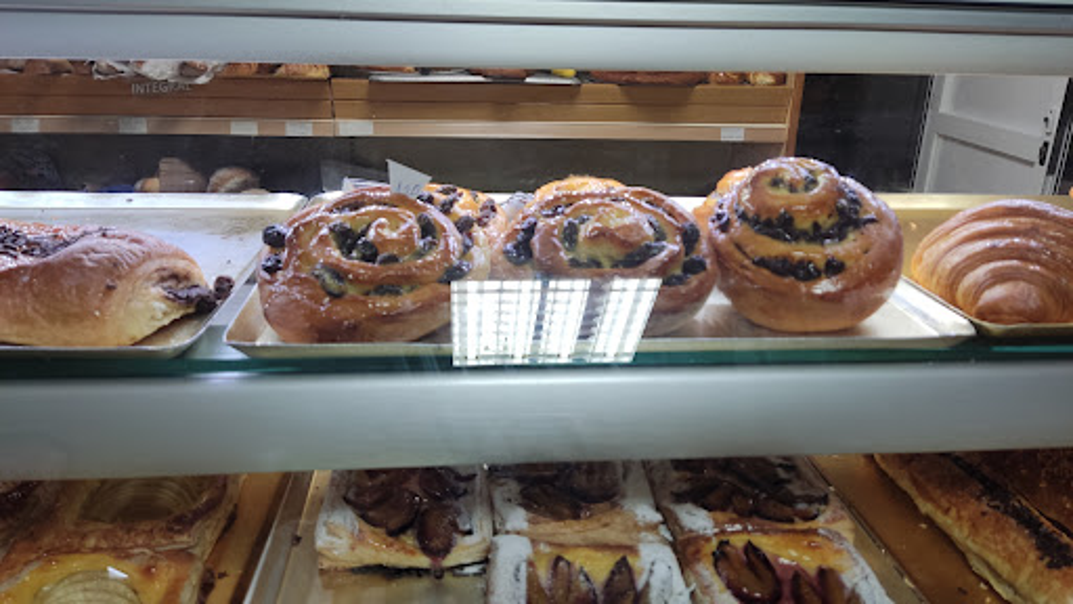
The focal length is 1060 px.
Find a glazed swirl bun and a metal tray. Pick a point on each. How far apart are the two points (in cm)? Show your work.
Glazed swirl bun: pixel (365, 269), depth ≈ 53.4 cm
Metal tray: pixel (696, 336), depth ≈ 55.7 cm
Gap in the image plane ≈ 17.3 cm
Depth gap = 55.7 - 53.4 = 2.3 cm
Total distance = √(gap in the image plane² + depth gap²) = √(17.3² + 2.3²) = 17.5 cm
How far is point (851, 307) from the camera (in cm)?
55.9
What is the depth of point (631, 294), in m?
0.545
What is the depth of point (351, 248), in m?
0.547
